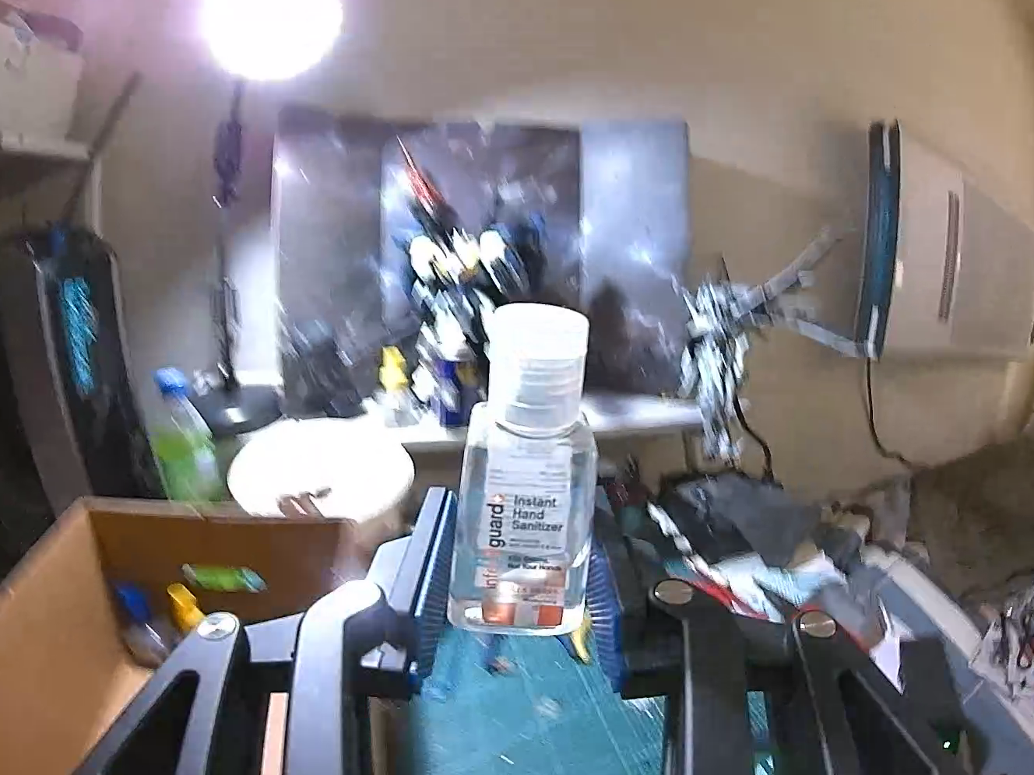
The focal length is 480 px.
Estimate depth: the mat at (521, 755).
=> 28.4 cm.
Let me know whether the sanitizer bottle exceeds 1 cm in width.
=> Yes.
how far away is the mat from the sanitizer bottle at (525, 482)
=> 32.6 cm.
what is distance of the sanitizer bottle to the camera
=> 9.1 cm.
